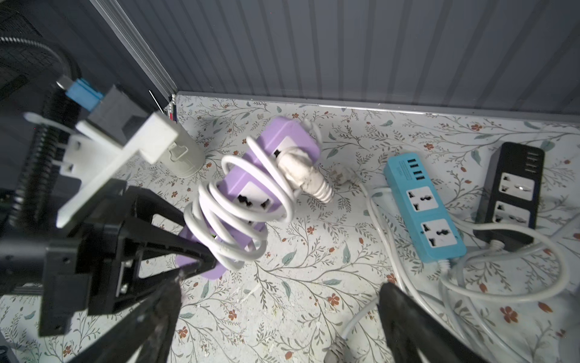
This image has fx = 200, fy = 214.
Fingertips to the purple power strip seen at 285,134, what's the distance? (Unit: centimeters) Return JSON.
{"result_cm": 11.6}
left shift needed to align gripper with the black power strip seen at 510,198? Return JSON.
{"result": false}
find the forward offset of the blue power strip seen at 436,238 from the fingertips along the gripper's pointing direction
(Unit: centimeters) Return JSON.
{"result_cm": 15.7}
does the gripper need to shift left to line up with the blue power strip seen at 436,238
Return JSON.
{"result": false}
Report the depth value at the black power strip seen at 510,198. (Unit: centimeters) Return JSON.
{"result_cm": 28.7}
